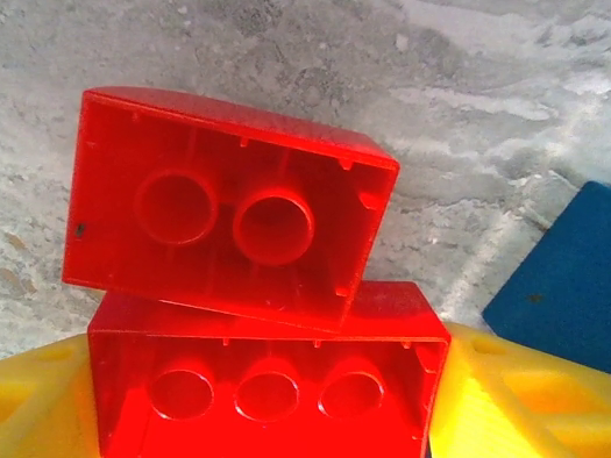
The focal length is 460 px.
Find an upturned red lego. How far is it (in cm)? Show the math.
Location: (262, 383)
Opposite edges: (92, 372), (440, 372)
Size in pixels = 440 − 92 = 348 px
Physical size ≈ 6.1 cm
Depth = focal length × physical size ÷ size in pixels = 460 × 6.1 ÷ 348 = 8.1 cm
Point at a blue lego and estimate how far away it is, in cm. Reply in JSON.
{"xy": [573, 264], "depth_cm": 9.0}
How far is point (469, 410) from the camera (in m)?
0.067
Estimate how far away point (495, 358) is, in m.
0.074
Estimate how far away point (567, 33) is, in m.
0.086
